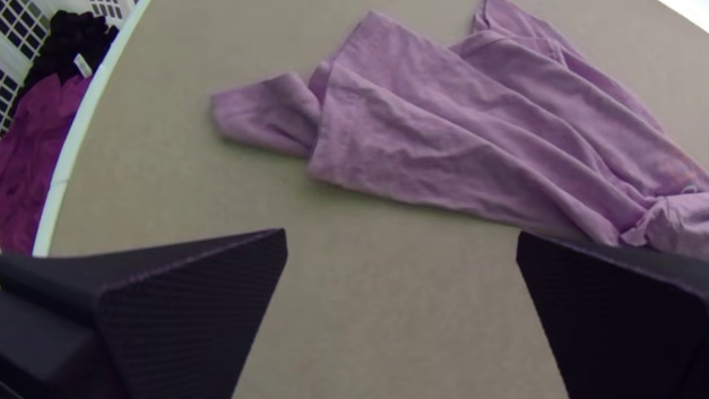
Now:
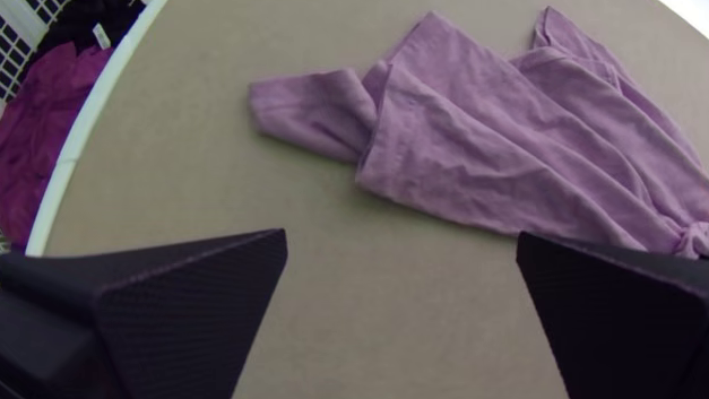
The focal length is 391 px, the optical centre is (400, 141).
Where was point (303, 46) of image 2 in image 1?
[256, 56]
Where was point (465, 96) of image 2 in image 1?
[406, 85]
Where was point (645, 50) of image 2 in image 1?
[594, 22]
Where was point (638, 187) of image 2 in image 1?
[589, 155]
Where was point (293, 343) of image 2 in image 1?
[267, 324]
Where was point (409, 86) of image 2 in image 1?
[349, 82]
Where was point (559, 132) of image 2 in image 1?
[503, 110]
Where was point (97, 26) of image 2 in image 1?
[78, 56]
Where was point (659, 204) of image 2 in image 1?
[617, 169]
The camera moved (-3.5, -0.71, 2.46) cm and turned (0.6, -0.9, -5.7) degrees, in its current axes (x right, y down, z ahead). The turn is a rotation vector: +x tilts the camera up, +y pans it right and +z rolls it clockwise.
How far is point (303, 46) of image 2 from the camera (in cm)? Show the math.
Same point in image 1: (256, 56)
Lens distortion: too large to triangulate
Estimated depth ≈ 29.0 cm
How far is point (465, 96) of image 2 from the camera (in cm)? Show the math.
Same point in image 1: (406, 85)
Lens distortion: small
Corrected for the turn = (406, 85) rotated by (-0.6, 0.9, 5.7) degrees = (417, 90)
Shift in x = 417 - 465 = -48 px
Pixels from centre = 417 - 400 = 17 px
Depth = (focal length × move right - pixels from centre × move ahead) / shift = (391 × (-3.5) - 17 × 2.46) / (-48) = (-1368.5 - 41.82) / (-48) = -1410.32 / (-48) = 29.4 cm
